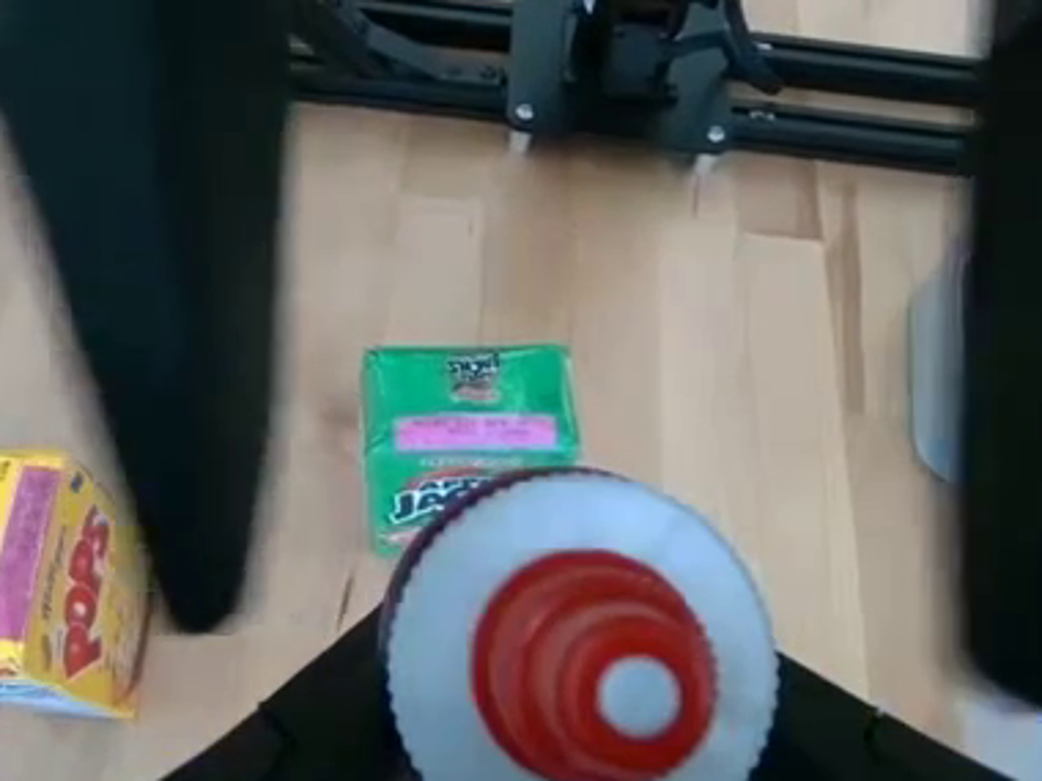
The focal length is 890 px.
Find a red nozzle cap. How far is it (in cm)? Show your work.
Pixel: (590, 648)
Endpoints: (473, 670), (711, 670)
Size in the image = 711 - 473 = 238 px
Real size ≈ 1.5 cm
Distance from the camera = focal length · real size / size in the image = 890 · 1.5 / 238 = 5.6 cm
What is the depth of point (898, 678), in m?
0.40
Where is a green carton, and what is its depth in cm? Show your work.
Pixel: (470, 409)
Endpoints: (365, 451), (576, 445)
Size in the image = √((576 - 365)² + (451 - 445)²) = 211 px
Real size ≈ 7.1 cm
Distance from the camera = focal length · real size / size in the image = 890 · 7.1 / 211 = 29.9 cm
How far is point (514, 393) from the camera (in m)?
0.30
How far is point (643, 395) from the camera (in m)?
0.45
